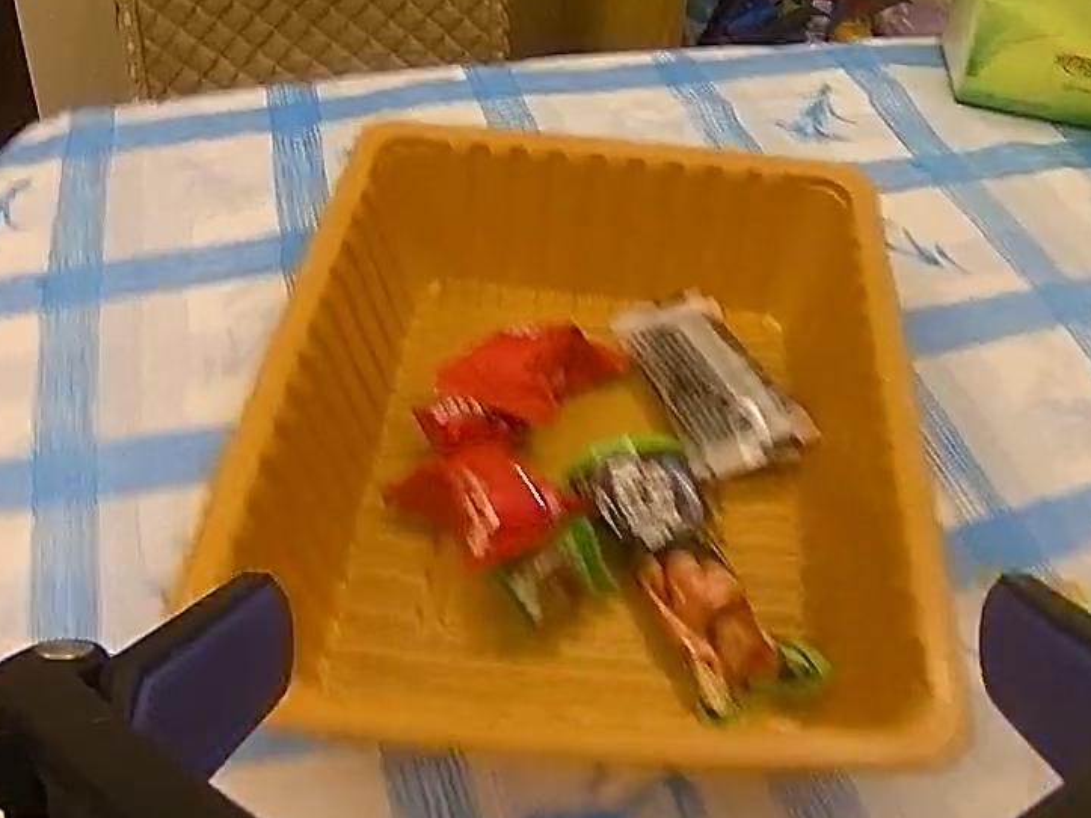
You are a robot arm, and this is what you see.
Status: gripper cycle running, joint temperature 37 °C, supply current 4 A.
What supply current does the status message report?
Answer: 4 A
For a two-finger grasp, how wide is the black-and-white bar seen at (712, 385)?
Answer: 0.039 metres
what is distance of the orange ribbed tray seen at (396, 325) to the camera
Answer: 0.448 metres
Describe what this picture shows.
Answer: A yellow-orange plastic tray holding several small wrapped items sits on a blue-and-white checked tablecloth, with dark gripper fingers at either side.
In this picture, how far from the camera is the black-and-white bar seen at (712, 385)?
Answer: 0.422 metres
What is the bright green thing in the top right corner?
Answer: It looks like a green package or box, only partly in view.
